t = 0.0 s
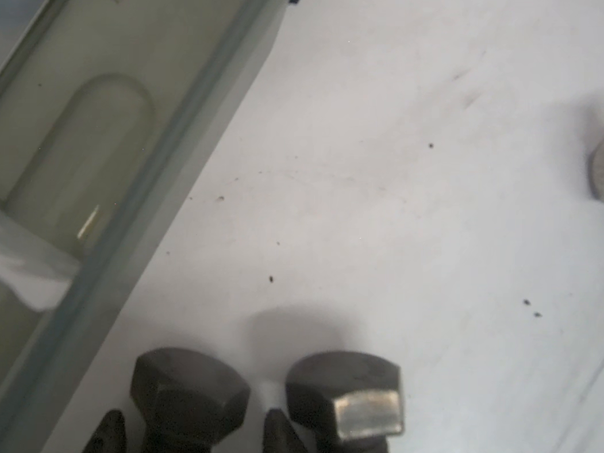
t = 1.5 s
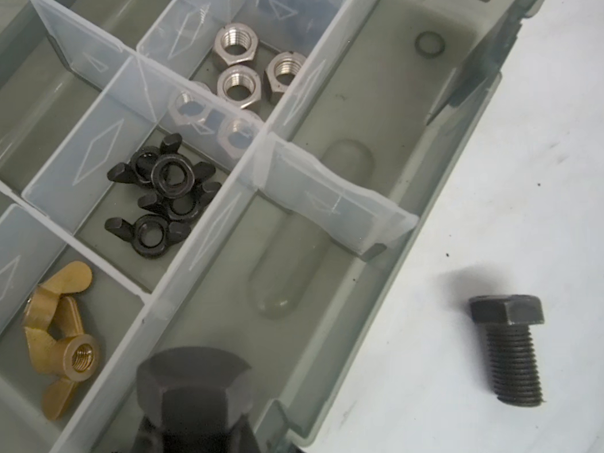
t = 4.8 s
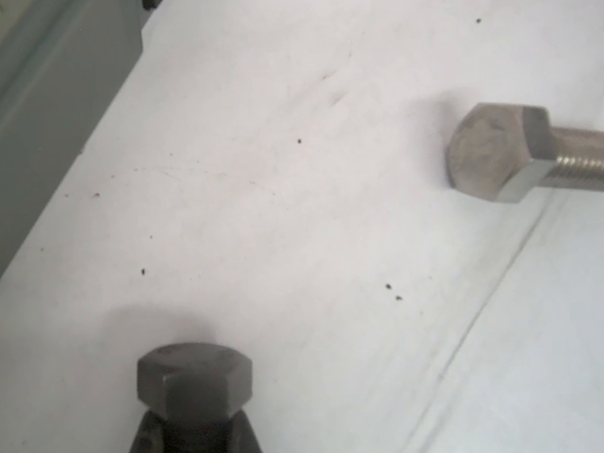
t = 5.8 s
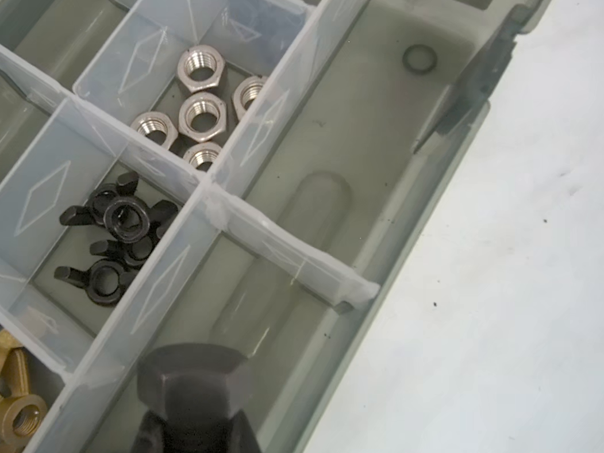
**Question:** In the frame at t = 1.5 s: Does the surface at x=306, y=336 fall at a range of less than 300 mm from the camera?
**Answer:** yes

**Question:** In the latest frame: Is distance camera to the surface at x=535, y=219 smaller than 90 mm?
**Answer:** no

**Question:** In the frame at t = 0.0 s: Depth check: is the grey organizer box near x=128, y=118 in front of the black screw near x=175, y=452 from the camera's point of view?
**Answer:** no

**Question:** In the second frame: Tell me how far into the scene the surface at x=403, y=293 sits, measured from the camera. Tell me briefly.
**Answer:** Close to 203 mm.

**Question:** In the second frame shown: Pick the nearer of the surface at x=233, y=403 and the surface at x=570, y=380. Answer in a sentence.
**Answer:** The surface at x=233, y=403 is the nearer one.

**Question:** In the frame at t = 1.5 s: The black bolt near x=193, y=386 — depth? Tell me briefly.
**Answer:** Somewhere near 78 mm.

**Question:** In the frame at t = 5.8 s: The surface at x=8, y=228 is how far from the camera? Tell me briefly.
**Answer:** Roughly 127 mm.

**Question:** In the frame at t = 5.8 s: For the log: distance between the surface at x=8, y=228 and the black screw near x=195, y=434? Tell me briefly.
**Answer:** Close to 111 mm.

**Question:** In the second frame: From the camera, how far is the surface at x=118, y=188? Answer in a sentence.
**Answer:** I'd estimate 184 mm.

